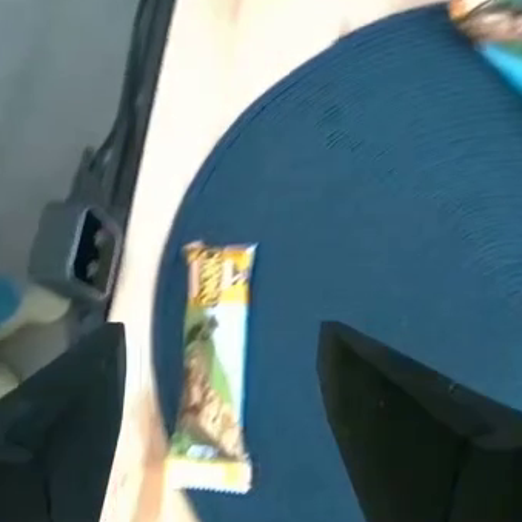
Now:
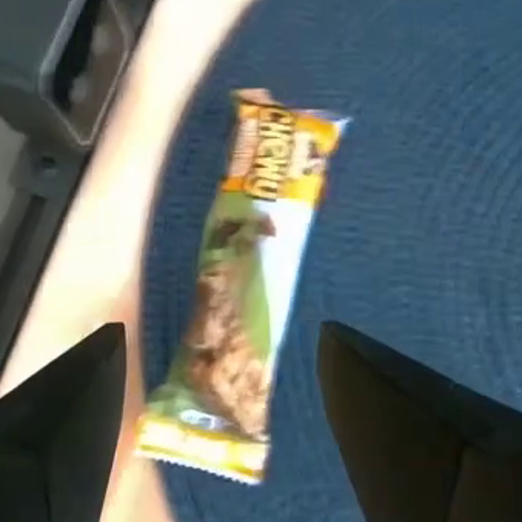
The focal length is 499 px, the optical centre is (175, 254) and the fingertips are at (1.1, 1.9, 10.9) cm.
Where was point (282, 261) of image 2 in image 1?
[230, 341]
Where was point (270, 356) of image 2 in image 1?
[234, 401]
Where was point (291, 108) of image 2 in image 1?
[218, 246]
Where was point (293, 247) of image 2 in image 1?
[237, 331]
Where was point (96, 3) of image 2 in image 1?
[91, 222]
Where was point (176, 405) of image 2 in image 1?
[184, 445]
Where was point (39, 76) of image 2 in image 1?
[66, 268]
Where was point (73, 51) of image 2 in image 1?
[83, 249]
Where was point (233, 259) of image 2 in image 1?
[199, 346]
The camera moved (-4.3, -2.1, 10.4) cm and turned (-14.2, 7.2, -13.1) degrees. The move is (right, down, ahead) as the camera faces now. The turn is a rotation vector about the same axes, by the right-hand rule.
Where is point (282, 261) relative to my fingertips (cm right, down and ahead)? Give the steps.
In image 1: (230, 341)
Lens distortion: small
Without the rotation = (230, 341) rotated by (14.2, -7.2, 13.1) degrees = (160, 220)
Disparity in x = 160 - 282 = -122 px
Pixels from centre = 160 - 175 = -15 px
Depth = (focal length · move right - pixels from centre · move ahead) / disparity = (499 · (-4.3) - (-15) · 10.4) / (-122) = (-2145.7 - (-156)) / (-122) = -1989.7 / (-122) = 16.3 cm
Right of the camera = (x - centre x) · depth / focal length = (282 - 175) · 16.3 / 499 = 3.5 cm
Down from the camera = (y - centre y) · depth / focal length = (261 - 254) · 16.3 / 499 = 0.2 cm
From the fingertips = (right, down, depth) - fingertips = (3.5, 0.2, 16.3) - (1.1, 1.9, 10.9) = (2.4, -1.7, 5.4) cm
If I closed now, would that point be between the fingertips? no
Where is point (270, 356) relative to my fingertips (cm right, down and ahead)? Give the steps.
In image 1: (234, 401)
Lens distortion: small
Without the rotation = (234, 401) rotated by (14.2, -7.2, 13.1) degrees = (151, 276)
Disparity in x = 151 - 270 = -119 px
Pixels from centre = 151 - 175 = -24 px
Depth = (focal length · move right - pixels from centre · move ahead) / disparity = (499 · (-4.3) - (-24) · 10.4) / (-119) = (-2145.7 - (-249.6)) / (-119) = -1896.1 / (-119) = 15.9 cm
Right of the camera = (x - centre x) · depth / focal length = (270 - 175) · 15.9 / 499 = 3.0 cm
Down from the camera = (y - centre y) · depth / focal length = (356 - 254) · 15.9 / 499 = 3.3 cm
From the fingertips = (right, down, depth) - fingertips = (3.0, 3.3, 15.9) - (1.1, 1.9, 10.9) = (1.9, 1.4, 5.0) cm
If I closed now, would that point be between the fingertips? no
